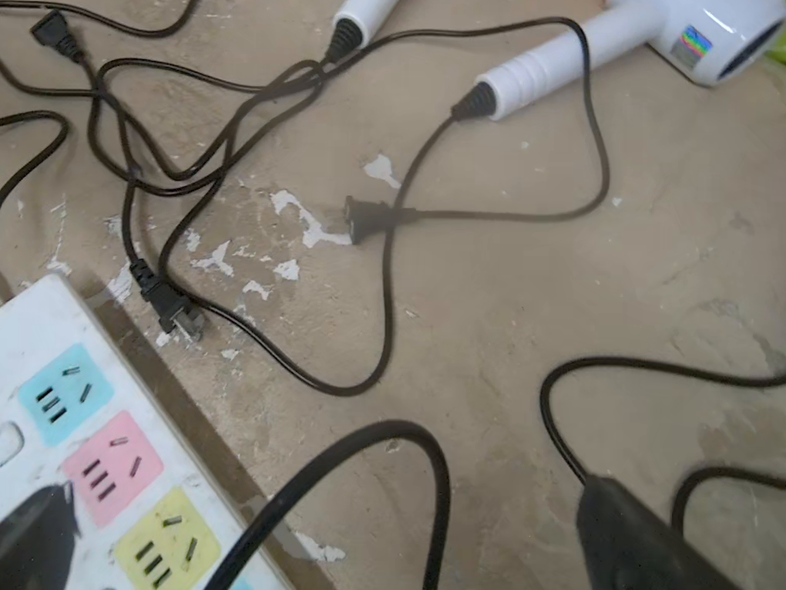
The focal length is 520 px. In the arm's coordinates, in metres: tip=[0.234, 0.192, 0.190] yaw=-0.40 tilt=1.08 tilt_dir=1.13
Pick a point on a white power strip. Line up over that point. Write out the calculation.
White power strip: at (41, 404)
Going straight down, the gripper lands at: (300, 572)
Error right in the image: about -0.125 m
Error up in the image: about 0.060 m
Image right, in the arm's axes = (cos(yaw), sin(yaw)) = (cos(-0.40), sin(-0.40)) = (0.921, -0.389)
Image up, in the arm's axes = (-sin(yaw), cos(yaw)) = (0.389, 0.921)
Move = error right * image right + error up * image up = -0.125 * (0.921, -0.389) + 0.060 * (0.389, 0.921) = (-0.092, 0.104) m
Goal = tip + move = (0.234, 0.192) + (-0.092, 0.104) = (0.142, 0.296) m
Length of the move = sqrt((-0.092)^2 + 0.104^2) = 0.139 m
Lined up before moving (within 0.02 m)? 0.139 >= 0.02, so no
